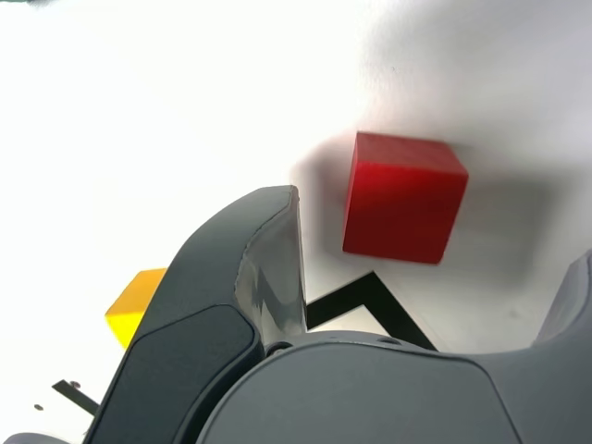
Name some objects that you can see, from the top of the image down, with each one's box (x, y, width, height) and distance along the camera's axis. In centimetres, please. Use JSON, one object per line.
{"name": "red cube", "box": [343, 132, 125, 132], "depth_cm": 13.2}
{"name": "yellow cube", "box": [105, 268, 61, 81], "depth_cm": 18.5}

